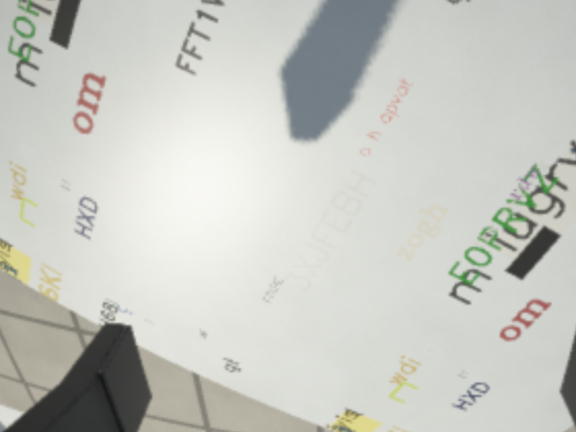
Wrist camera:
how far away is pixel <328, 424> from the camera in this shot 0.225 m
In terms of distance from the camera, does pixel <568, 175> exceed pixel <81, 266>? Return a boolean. false
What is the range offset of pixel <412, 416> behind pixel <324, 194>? 0.049 m
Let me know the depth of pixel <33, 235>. 0.200 m
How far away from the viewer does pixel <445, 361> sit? 0.190 m
